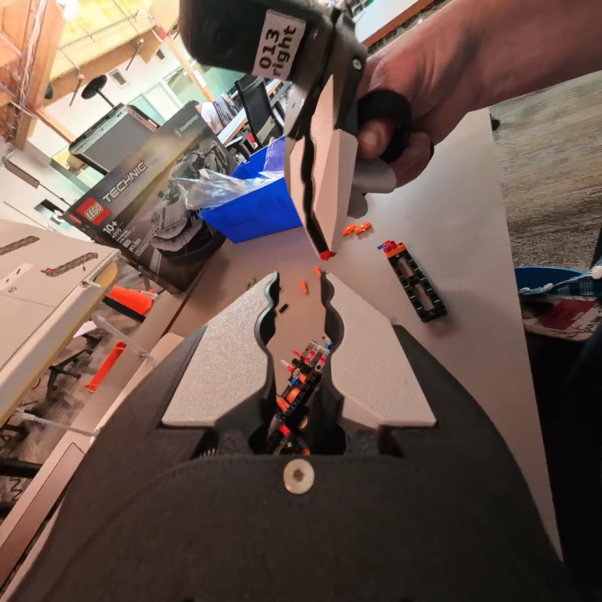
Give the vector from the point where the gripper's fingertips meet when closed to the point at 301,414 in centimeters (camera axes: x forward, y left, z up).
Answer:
(7.9, 0.0, -11.9)

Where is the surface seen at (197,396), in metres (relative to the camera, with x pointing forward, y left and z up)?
(0.068, 0.028, -0.026)

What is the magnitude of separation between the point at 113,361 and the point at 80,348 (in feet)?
7.67

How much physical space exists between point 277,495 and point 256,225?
0.53 metres

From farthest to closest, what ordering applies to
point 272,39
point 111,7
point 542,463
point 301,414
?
1. point 111,7
2. point 301,414
3. point 272,39
4. point 542,463

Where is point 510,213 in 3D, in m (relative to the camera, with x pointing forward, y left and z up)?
(1.112, -0.924, 0.384)

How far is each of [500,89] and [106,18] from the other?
715.4 centimetres

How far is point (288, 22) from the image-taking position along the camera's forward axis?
166 mm

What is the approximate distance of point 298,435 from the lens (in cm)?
22.2

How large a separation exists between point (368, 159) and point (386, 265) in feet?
0.56

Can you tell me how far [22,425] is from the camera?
304.6cm

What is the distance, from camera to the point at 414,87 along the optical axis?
16.2cm

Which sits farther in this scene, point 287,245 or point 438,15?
point 287,245

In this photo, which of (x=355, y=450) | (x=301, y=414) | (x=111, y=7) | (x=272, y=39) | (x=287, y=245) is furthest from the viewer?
(x=111, y=7)

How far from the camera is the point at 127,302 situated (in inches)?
113.21

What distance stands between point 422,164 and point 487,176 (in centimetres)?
16.8

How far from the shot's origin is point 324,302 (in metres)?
0.13

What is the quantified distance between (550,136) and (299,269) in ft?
5.40

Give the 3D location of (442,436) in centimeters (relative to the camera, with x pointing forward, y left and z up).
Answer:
(5.9, -3.3, -3.2)

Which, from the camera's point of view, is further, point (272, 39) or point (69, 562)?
point (272, 39)

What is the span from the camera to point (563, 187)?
1044 millimetres

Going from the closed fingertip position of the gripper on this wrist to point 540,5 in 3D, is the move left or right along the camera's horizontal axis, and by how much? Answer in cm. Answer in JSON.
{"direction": "right", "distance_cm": 14.3}

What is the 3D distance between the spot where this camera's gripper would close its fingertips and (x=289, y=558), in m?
0.12

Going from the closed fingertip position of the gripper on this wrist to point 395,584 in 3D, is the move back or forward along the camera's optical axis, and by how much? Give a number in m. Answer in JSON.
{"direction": "back", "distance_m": 0.114}

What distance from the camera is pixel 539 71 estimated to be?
17.1 centimetres

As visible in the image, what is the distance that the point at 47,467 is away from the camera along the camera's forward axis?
48.5cm
